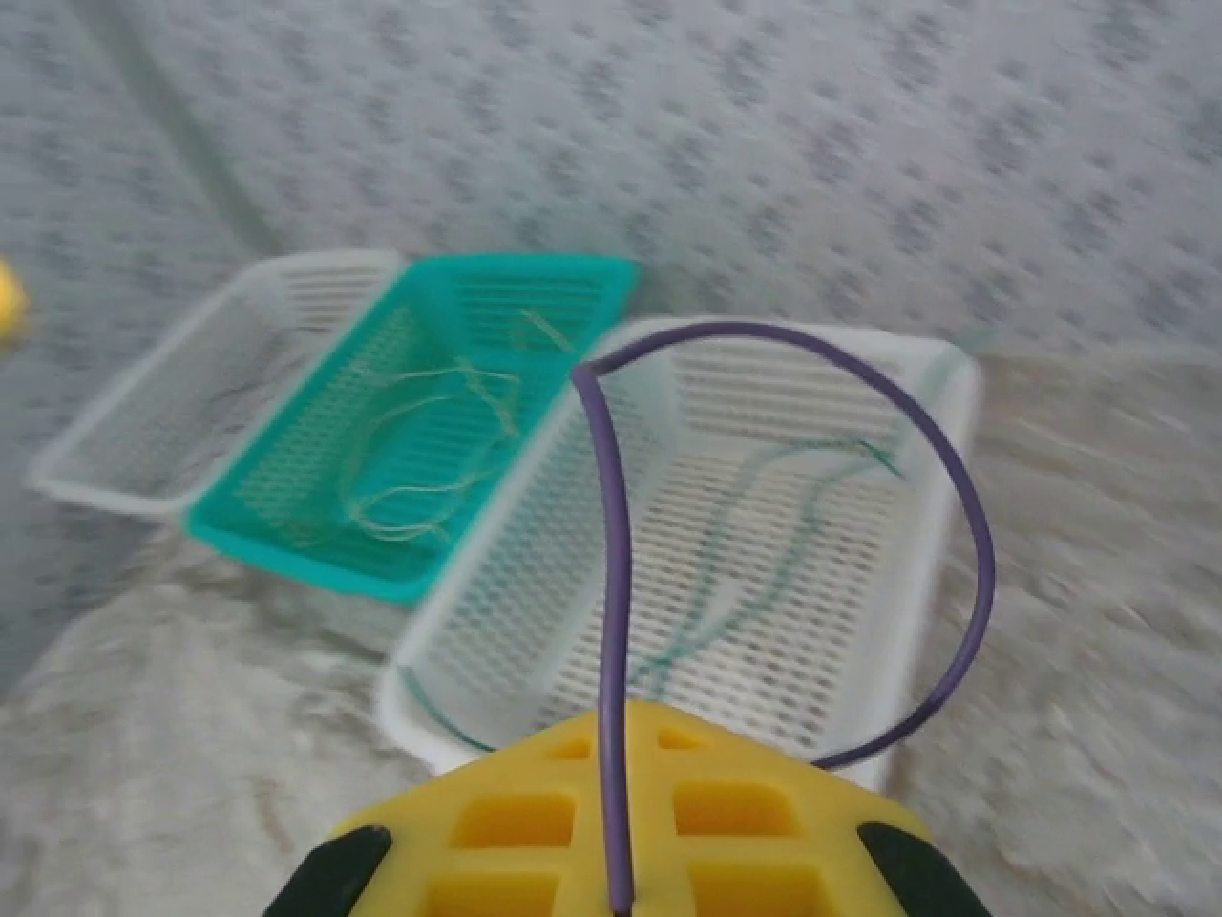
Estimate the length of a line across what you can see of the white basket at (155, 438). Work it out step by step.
Real size ≈ 35.1 cm
Opposite edges: (89, 505), (344, 250)
Size in the image = √((344 - 89)² + (505 - 250)²) = 361 px
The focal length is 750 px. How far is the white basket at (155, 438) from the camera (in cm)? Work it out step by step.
Depth = focal length × real size / size in the image = 750 × 35.1 / 361 = 72.9 cm
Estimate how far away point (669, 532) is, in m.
0.554
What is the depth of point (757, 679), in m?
0.459
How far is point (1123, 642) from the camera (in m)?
0.419
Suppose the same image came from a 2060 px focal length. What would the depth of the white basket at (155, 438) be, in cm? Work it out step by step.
Depth = focal length × real size / size in the image = 2060 × 35.1 / 361 = 200.3 cm
